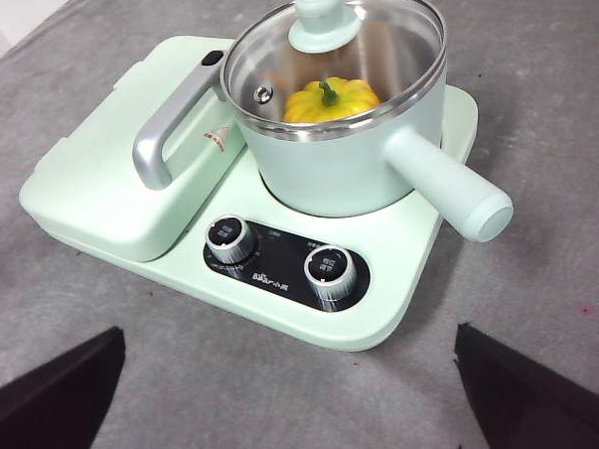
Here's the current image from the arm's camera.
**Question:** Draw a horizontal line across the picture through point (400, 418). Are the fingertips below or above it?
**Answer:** above

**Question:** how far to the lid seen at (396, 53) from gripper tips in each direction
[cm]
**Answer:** right by 7.9; up by 7.6; forward by 25.3

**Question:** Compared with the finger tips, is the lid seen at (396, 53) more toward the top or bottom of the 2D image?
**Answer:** top

